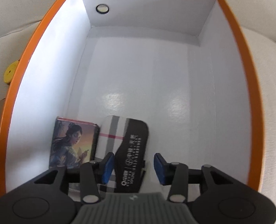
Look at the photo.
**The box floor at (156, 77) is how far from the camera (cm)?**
Roughly 20.5 centimetres.

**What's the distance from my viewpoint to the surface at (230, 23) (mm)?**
Estimated at 120 millimetres.

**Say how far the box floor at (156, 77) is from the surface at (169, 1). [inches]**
~4.6 inches

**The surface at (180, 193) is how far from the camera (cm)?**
Looks like 5.8 centimetres.

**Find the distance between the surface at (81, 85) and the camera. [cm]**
It's 20.6 centimetres away.

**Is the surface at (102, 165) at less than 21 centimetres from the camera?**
Yes.

